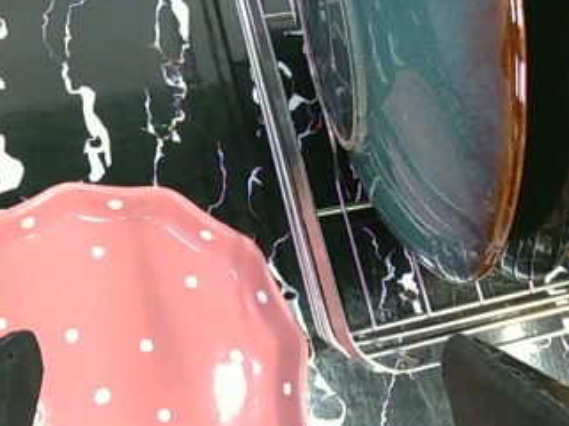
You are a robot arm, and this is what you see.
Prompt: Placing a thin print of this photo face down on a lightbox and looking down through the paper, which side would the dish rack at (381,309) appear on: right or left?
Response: left

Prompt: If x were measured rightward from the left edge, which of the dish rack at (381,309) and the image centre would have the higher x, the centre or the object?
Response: the object

